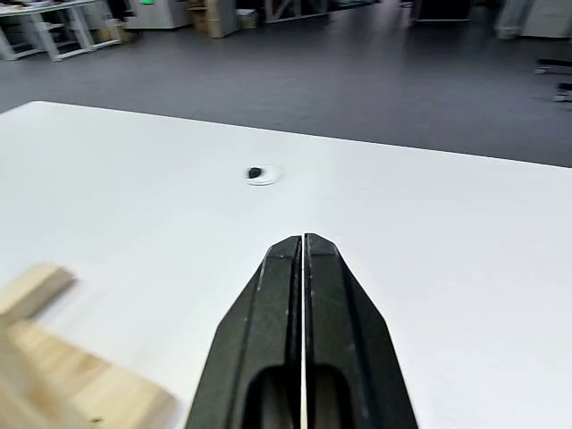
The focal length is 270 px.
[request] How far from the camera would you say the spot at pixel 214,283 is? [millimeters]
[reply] 263 mm.
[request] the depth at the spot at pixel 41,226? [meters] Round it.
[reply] 0.34 m.
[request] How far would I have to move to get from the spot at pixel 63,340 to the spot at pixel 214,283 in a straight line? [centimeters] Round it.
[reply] 12 cm.
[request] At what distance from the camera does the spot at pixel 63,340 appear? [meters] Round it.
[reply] 0.20 m.
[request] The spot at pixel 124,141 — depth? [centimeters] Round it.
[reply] 50 cm.
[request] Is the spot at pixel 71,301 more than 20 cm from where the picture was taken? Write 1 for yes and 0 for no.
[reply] 1
